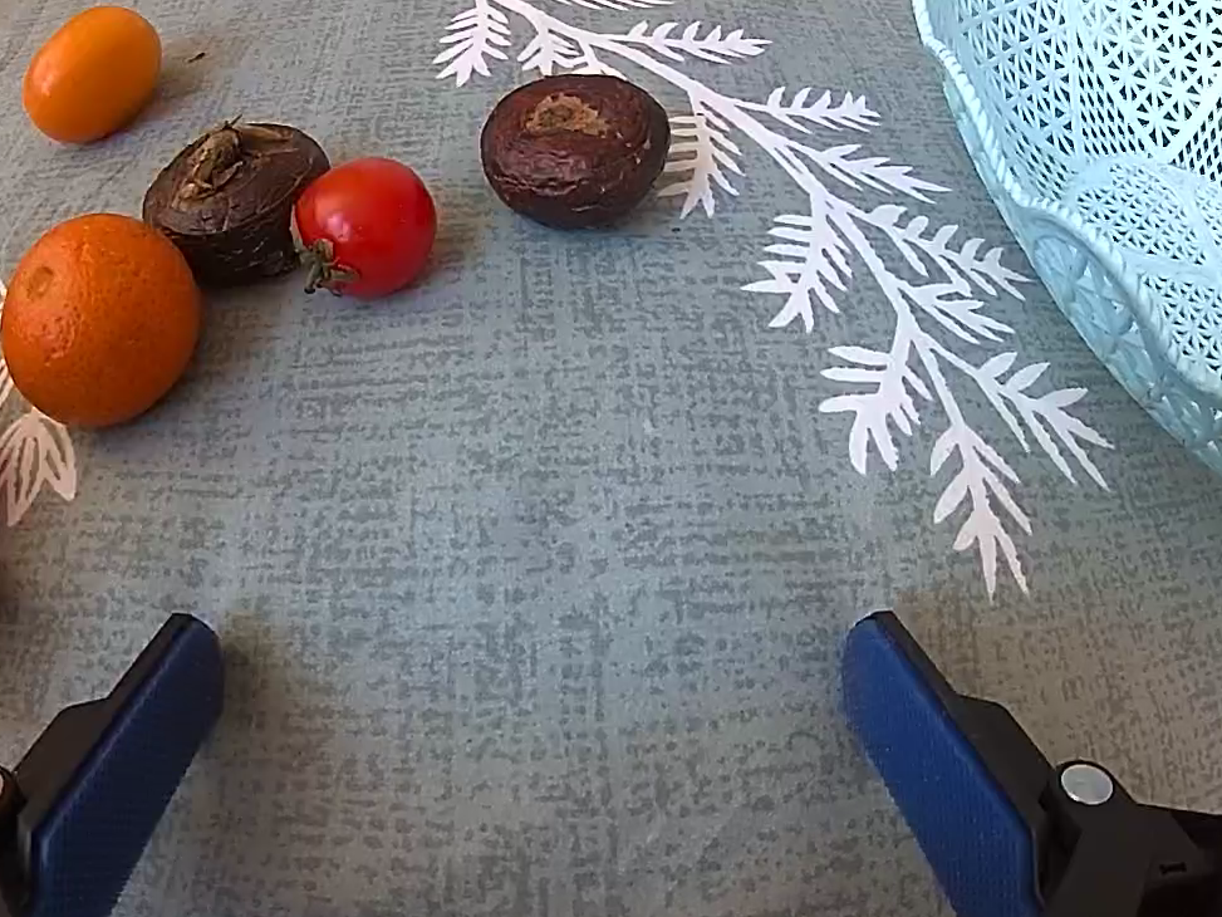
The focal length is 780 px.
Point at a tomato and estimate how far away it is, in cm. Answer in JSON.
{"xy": [369, 211], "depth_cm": 13.7}
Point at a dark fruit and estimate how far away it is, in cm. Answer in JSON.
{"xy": [572, 150], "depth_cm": 14.5}
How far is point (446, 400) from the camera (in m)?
0.14
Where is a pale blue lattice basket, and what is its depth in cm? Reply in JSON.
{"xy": [1144, 161], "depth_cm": 17.1}
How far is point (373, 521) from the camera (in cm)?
12.4
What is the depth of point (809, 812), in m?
0.10
